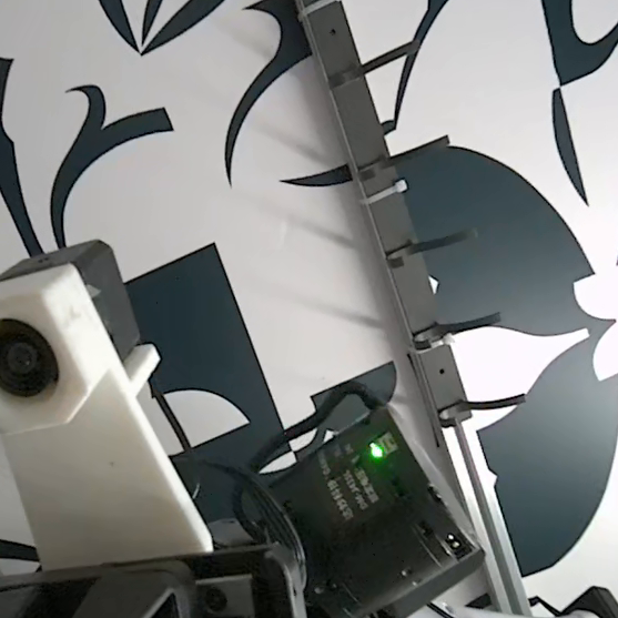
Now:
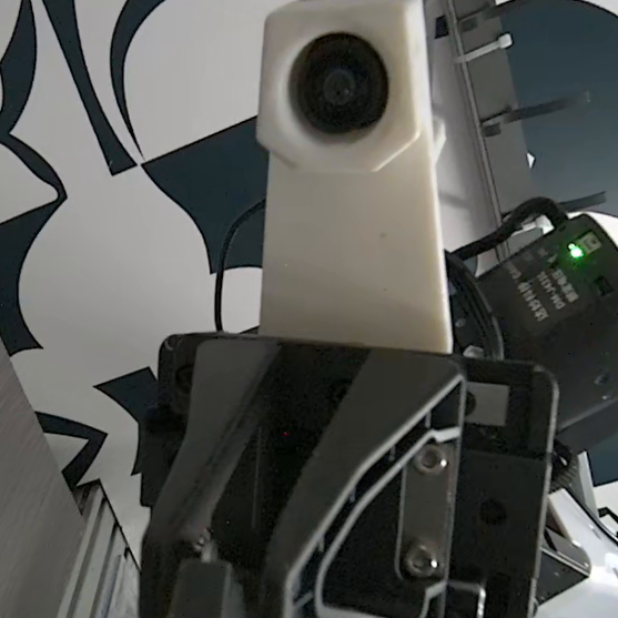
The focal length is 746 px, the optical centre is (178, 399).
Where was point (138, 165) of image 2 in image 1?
hidden
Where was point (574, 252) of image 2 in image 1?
moved
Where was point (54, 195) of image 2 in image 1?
hidden
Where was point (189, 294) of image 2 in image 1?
hidden
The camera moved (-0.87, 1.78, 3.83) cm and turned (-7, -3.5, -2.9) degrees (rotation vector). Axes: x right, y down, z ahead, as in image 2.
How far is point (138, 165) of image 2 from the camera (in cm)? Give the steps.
In image 1: hidden, so can't triangulate
Depth ≈ 65.0 cm
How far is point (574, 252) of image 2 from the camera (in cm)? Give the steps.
In image 1: it moved, so can't triangulate
Depth ≈ 23.5 cm
